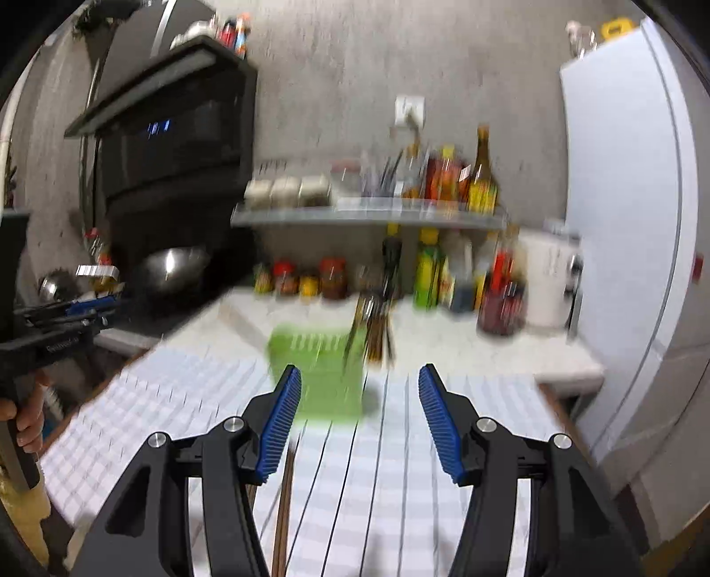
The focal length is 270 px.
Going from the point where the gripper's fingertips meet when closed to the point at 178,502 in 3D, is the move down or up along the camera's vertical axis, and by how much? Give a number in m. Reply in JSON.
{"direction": "down", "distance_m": 0.018}

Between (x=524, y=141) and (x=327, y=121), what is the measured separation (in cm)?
63.8

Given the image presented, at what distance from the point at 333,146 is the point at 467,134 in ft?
1.37

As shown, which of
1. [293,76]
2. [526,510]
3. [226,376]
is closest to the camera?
[526,510]

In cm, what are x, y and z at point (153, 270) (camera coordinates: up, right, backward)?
(12.6, -76.8, -80.8)

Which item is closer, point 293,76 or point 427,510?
point 427,510

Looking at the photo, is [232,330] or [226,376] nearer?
[226,376]

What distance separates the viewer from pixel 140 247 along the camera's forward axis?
3.054 feet

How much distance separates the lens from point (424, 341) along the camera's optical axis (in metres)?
0.65

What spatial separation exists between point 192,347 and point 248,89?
0.82 metres

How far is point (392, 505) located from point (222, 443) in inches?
11.84

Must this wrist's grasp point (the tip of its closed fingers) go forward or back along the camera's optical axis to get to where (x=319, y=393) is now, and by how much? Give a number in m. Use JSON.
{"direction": "forward", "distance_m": 0.250}

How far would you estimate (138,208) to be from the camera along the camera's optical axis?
0.85m

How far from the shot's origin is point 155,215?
2.819 ft

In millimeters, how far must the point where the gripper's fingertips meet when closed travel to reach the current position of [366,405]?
346

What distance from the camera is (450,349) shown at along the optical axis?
2.022 feet

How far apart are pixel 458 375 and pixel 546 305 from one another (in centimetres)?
36.2

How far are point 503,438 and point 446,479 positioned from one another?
0.31m

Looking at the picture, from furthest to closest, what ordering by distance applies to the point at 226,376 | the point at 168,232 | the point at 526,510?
1. the point at 168,232
2. the point at 226,376
3. the point at 526,510

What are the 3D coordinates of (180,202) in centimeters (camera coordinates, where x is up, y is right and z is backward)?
(38.4, -67.7, -82.8)

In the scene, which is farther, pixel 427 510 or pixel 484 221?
pixel 484 221

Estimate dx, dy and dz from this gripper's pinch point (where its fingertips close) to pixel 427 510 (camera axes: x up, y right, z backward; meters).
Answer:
(-0.216, 0.083, -0.127)

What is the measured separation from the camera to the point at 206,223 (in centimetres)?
86.3

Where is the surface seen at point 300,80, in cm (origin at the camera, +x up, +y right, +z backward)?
(73.2, -19.1, -65.9)

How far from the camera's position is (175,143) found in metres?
0.71

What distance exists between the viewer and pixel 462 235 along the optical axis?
0.74 metres

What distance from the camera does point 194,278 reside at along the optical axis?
0.76 metres
